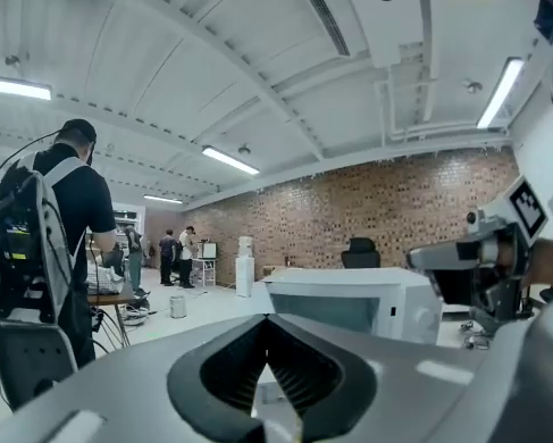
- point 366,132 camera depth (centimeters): 257
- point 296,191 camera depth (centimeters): 343
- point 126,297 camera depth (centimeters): 85
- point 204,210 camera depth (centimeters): 510
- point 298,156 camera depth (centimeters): 343
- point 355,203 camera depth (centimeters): 277
